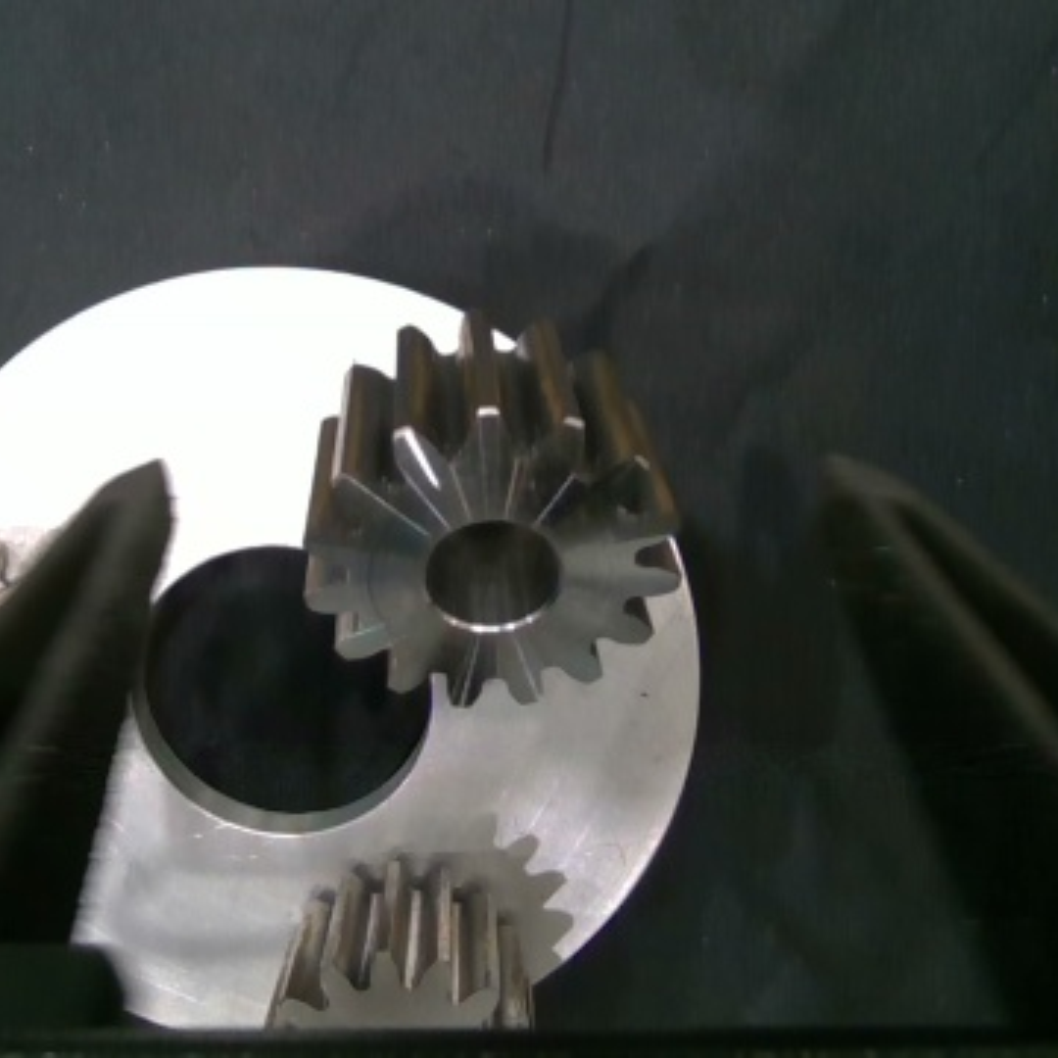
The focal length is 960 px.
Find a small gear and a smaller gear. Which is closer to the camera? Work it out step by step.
Small gear: pixel (495, 515), depth ≈ 10.9 cm
Smaller gear: pixel (404, 959), depth ≈ 14.6 cm
Depths: 10.9 < 14.6
Closer: small gear
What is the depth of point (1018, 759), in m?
0.084
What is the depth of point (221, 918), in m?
0.165
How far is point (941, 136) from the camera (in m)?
0.144
